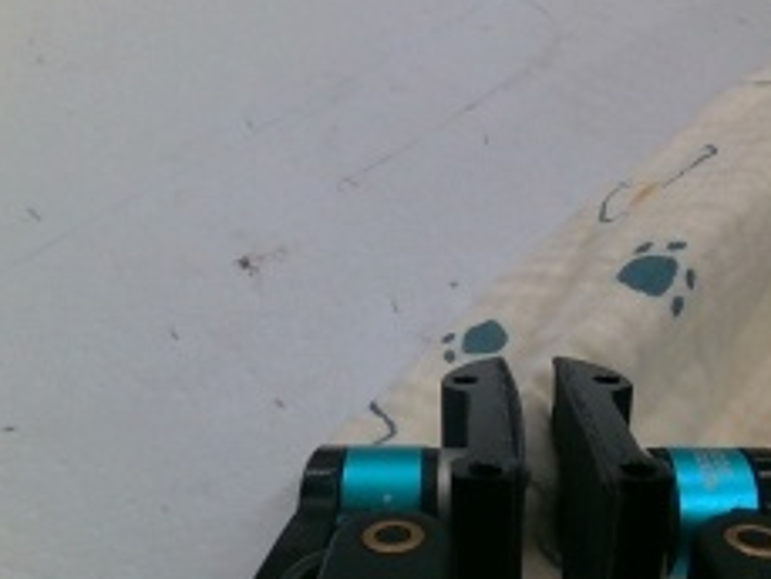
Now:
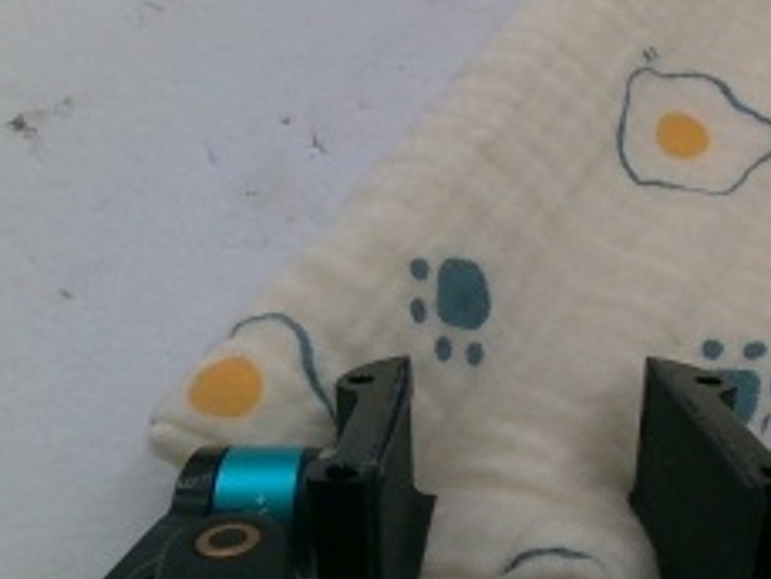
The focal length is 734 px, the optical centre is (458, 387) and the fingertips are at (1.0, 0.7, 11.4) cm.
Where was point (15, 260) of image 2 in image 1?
[239, 371]
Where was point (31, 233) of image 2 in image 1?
[253, 352]
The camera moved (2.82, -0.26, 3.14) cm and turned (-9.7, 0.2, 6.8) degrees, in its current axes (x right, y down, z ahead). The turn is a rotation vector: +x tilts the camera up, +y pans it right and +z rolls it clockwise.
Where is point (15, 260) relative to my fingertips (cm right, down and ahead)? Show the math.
Same point in image 1: (239, 371)
Lens distortion: small
With the camera's turn undone = (239, 371) rotated by (9.7, -0.2, -6.8) degrees = (225, 272)
Shift in x = 225 − 15 = 210 px
Pixels from centre = 225 − 458 = -233 px
Depth = (focal length × move right − pixels from centre × move ahead) ÷ shift = (734 × 2.82 − (-233) × 3.14) ÷ 210 = (2069.88 − (-731.62)) ÷ 210 = 2801.5 ÷ 210 = 13.3 cm
Right of the camera = (x − centre x) × depth ÷ focal length = (15 − 458) × 13.3 ÷ 734 = -8.0 cm
Down from the camera = (y − centre y) × depth ÷ focal length = (260 − 387) × 13.3 ÷ 734 = -2.3 cm
From the fingertips = (right, down, depth) − fingertips = (-8.0, -2.3, 13.3) − (1.0, 0.7, 11.4) = (-9.0, -3.0, 1.9) cm
Between the fingers? no
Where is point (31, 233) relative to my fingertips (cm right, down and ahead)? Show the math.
Same point in image 1: (253, 352)
Lens distortion: small
With the camera's turn undone = (253, 352) rotated by (9.7, -0.2, -6.8) degrees = (236, 251)
Shift in x = 236 − 31 = 205 px
Pixels from centre = 236 − 458 = -222 px
Depth = (focal length × move right − pixels from centre × move ahead) ÷ shift = (734 × 2.82 − (-222) × 3.14) ÷ 205 = (2069.88 − (-697.08)) ÷ 205 = 2766.96 ÷ 205 = 13.5 cm
Right of the camera = (x − centre x) × depth ÷ focal length = (31 − 458) × 13.5 ÷ 734 = -7.9 cm
Down from the camera = (y − centre y) × depth ÷ focal length = (233 − 387) × 13.5 ÷ 734 = -2.8 cm
From the fingertips = (right, down, depth) − fingertips = (-7.9, -2.8, 13.5) − (1.0, 0.7, 11.4) = (-8.9, -3.5, 2.1) cm
Between the fingers? no
